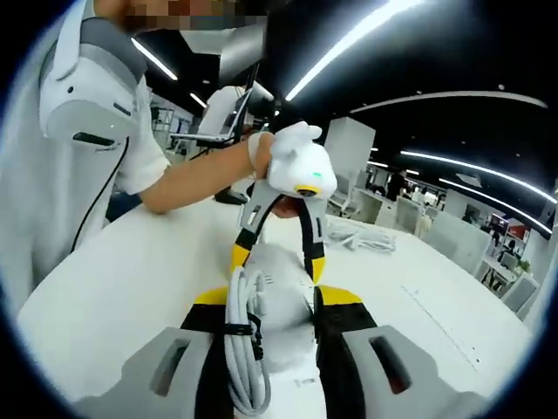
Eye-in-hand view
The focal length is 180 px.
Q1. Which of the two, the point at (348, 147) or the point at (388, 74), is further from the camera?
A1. the point at (348, 147)

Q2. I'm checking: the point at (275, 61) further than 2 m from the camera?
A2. yes

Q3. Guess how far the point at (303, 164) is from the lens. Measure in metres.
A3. approx. 0.18 m

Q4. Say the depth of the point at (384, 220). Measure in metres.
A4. approx. 2.47 m

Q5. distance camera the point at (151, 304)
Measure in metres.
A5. approx. 0.14 m

